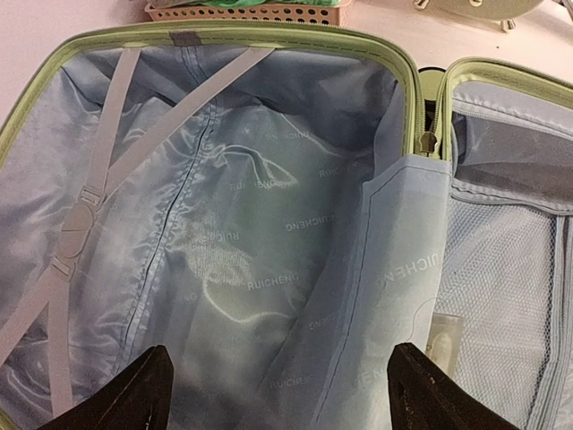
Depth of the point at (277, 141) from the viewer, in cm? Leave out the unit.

29.9

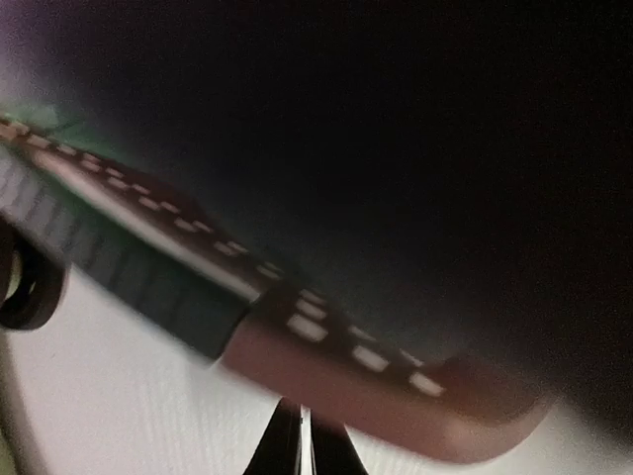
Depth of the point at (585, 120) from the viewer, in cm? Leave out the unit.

13.6

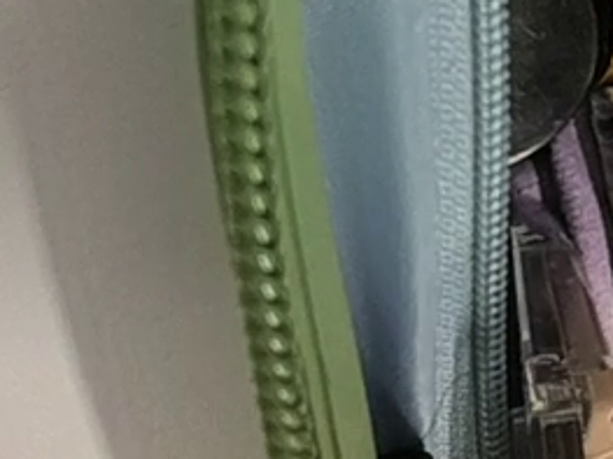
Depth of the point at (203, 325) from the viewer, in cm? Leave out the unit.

18.3

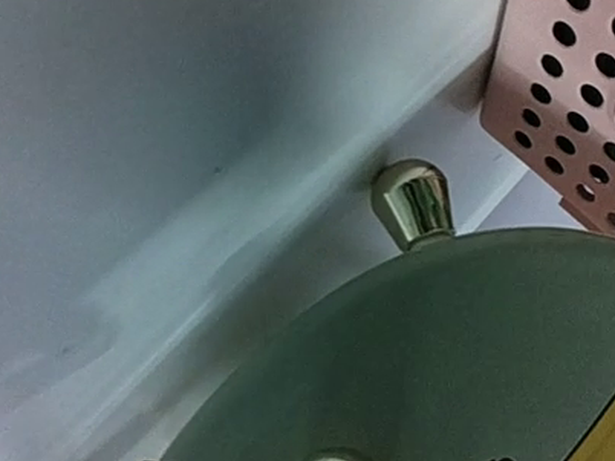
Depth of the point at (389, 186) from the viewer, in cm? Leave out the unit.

16.0

